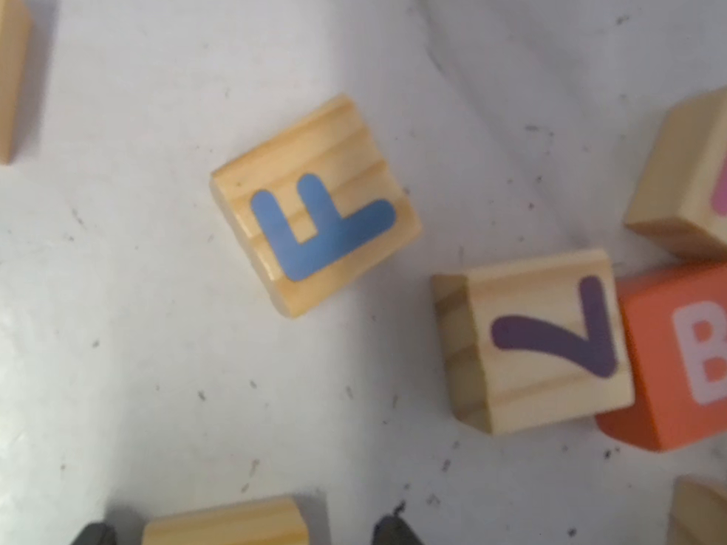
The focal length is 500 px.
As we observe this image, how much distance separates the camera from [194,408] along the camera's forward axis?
96 mm

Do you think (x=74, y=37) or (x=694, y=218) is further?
(x=694, y=218)

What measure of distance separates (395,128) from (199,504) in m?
0.08

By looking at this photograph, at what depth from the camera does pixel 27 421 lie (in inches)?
3.31

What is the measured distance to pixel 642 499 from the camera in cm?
12.9

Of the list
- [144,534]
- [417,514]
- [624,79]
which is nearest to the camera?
[144,534]

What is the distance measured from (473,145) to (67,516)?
11.2 centimetres

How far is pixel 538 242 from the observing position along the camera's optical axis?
124 mm

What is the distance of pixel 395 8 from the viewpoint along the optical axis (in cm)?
11.5

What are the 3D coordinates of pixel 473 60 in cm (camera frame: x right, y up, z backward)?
(2.3, 4.4, -12.0)

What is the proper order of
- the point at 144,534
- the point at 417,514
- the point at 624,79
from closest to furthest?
the point at 144,534 < the point at 417,514 < the point at 624,79

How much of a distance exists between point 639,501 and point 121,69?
14.2cm

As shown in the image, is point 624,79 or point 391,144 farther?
point 624,79

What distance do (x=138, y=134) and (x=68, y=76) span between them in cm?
1.8

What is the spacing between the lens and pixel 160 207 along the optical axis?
0.10m

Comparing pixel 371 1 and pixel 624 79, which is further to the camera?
pixel 624 79

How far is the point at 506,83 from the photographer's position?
123 millimetres

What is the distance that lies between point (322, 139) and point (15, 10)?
0.201 ft

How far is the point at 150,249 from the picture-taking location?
0.308 feet

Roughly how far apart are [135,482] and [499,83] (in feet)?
0.37

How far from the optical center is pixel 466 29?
12.0 cm

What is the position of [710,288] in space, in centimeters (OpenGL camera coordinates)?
(6.6, -0.3, -11.9)

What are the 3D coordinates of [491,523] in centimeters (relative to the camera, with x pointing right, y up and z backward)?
(2.5, -5.0, -11.6)
